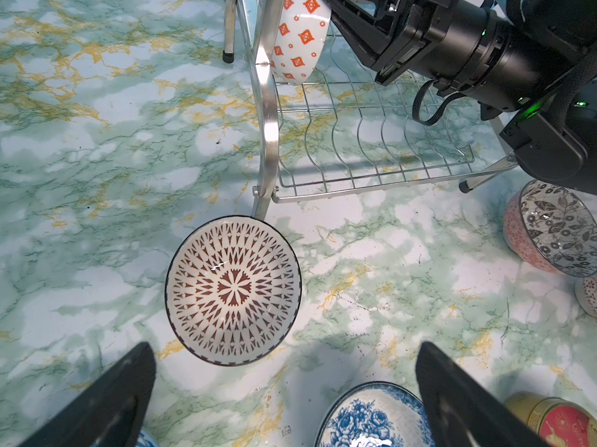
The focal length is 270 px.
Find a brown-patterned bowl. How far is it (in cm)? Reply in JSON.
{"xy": [233, 290], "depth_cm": 27.5}
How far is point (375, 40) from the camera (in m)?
0.22
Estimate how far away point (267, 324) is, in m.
0.25
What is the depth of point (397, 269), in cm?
33.5
